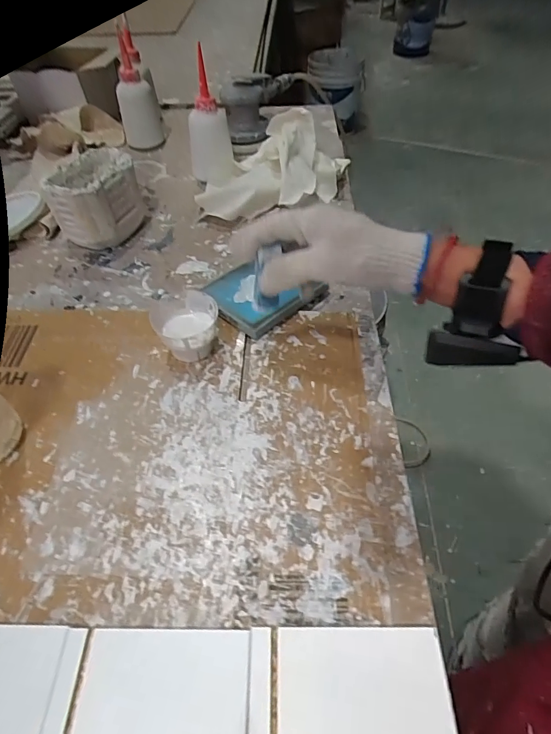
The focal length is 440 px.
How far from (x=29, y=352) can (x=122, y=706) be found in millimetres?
334

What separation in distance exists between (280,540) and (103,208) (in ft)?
1.428

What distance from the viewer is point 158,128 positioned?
761 millimetres

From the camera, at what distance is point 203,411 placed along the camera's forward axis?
410 millimetres

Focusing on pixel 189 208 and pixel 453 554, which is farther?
pixel 453 554

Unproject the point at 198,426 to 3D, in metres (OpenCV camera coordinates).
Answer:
(-0.070, 0.054, 0.401)

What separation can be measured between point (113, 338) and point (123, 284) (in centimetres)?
9.8

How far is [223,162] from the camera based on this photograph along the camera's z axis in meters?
0.648

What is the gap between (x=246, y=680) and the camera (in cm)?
27.4

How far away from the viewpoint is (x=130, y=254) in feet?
1.877

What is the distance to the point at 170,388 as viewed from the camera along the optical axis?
429 mm

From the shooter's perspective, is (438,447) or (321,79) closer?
(438,447)

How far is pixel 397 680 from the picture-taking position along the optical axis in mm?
269

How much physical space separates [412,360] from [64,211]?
1.171m

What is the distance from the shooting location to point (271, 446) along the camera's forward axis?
387mm

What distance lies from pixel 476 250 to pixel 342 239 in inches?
4.03

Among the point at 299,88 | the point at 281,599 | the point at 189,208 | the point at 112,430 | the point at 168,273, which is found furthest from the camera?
the point at 299,88

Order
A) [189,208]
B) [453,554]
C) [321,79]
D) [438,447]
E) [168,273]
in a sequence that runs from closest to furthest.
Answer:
[168,273], [189,208], [453,554], [438,447], [321,79]

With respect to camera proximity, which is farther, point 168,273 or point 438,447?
point 438,447

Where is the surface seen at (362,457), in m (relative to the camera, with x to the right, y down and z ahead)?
(0.075, 0.078, 0.377)

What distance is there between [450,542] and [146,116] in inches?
44.39

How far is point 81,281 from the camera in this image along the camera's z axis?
0.539m

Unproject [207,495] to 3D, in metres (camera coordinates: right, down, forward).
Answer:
(-0.056, 0.105, 0.361)
